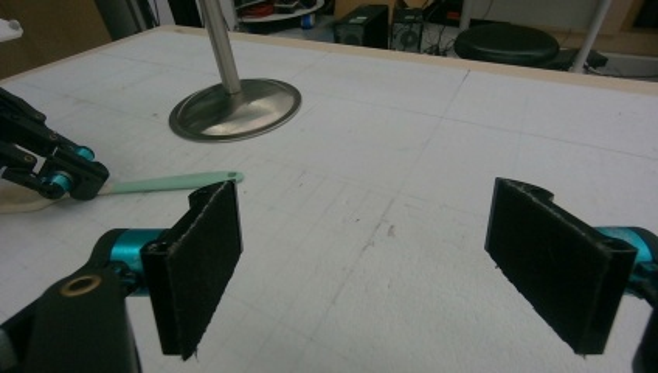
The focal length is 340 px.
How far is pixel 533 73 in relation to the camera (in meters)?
0.40

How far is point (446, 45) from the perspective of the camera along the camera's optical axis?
6.944 ft

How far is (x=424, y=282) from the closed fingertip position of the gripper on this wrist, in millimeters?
109

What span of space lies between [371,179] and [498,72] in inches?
10.31

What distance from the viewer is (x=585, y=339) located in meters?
0.07

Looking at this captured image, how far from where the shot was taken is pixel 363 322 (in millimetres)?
181

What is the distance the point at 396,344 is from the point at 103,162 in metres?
0.30

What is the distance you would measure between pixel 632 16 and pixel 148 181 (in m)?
2.38

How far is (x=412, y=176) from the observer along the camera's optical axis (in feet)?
0.89

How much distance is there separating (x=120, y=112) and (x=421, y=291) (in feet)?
1.28

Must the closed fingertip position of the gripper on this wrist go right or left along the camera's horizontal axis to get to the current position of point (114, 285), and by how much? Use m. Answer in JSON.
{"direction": "left", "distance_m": 0.047}

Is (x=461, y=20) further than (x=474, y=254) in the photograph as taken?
Yes

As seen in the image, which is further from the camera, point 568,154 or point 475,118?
point 475,118

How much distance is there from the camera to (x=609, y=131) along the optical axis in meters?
0.30

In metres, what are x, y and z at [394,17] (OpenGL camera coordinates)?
(0.344, 0.872, -1.744)

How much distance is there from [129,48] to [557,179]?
661mm

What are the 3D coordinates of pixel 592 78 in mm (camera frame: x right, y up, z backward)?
(303, 124, -385)

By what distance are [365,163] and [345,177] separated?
0.03m

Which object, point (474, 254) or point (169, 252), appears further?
point (474, 254)

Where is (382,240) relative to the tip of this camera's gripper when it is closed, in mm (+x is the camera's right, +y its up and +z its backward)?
(27, -29, -111)

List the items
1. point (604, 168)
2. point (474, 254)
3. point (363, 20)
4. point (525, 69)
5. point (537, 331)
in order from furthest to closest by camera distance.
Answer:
point (363, 20) > point (525, 69) > point (604, 168) > point (474, 254) > point (537, 331)

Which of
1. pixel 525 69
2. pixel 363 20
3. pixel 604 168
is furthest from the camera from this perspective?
pixel 363 20

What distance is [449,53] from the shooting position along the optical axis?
207.4 cm

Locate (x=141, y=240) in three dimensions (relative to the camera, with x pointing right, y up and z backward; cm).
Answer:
(-4.2, -1.2, -7.5)

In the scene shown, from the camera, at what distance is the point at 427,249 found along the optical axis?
0.705 feet

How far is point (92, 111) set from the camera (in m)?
0.40

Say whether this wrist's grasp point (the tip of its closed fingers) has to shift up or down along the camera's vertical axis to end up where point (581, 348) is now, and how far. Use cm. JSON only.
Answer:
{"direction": "down", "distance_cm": 2.6}
